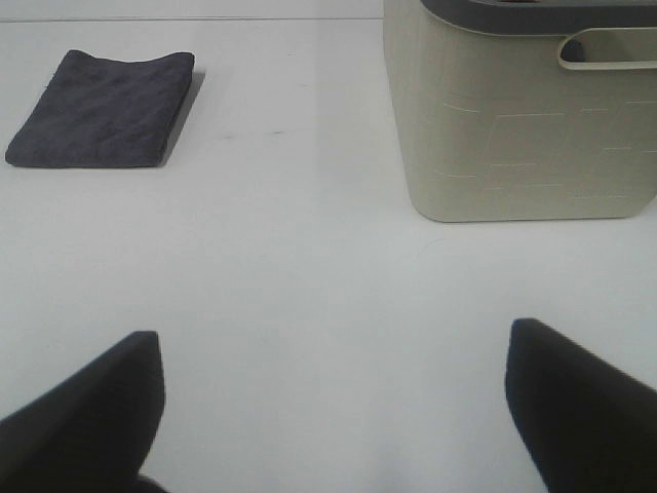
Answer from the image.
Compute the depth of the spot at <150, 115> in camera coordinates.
It's about 531 mm away.
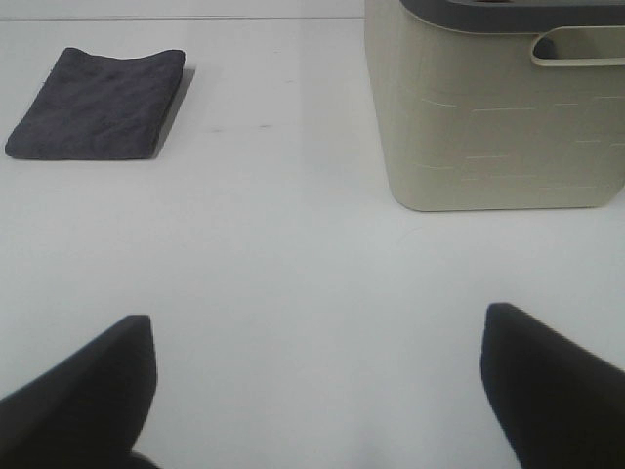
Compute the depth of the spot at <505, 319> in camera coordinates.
It's about 107 mm away.
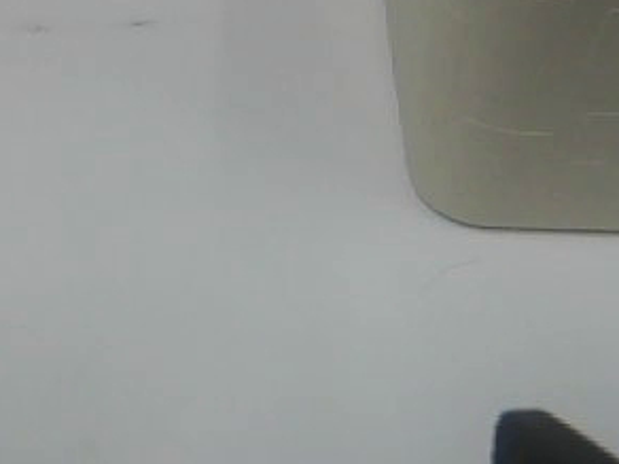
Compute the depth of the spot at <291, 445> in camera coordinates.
It's about 397 mm away.
